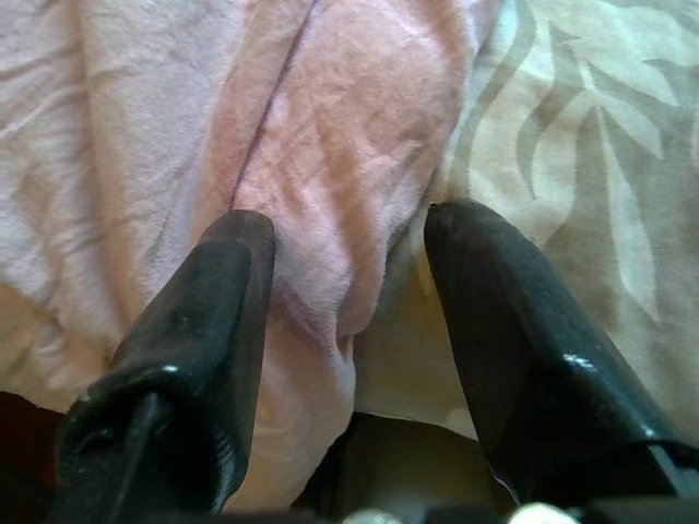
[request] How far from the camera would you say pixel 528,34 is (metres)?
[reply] The depth is 0.106 metres.
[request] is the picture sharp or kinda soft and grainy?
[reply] a bit soft and grainy
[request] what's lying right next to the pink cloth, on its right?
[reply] the leaf-patterned fabric
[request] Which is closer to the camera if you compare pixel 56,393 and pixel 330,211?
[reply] Pixel 330,211.
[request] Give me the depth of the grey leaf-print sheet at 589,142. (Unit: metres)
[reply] 0.102 metres.
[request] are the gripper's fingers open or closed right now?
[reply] open
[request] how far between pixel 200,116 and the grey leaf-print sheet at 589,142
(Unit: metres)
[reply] 0.092 metres
